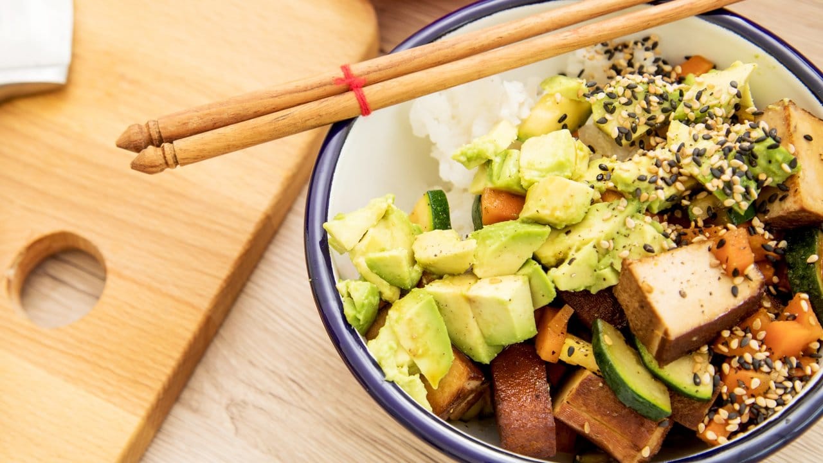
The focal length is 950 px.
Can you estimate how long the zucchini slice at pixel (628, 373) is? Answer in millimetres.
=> 33 millimeters.
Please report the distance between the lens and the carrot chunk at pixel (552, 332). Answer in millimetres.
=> 282 millimeters.
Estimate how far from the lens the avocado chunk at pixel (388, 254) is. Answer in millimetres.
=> 275 millimeters.
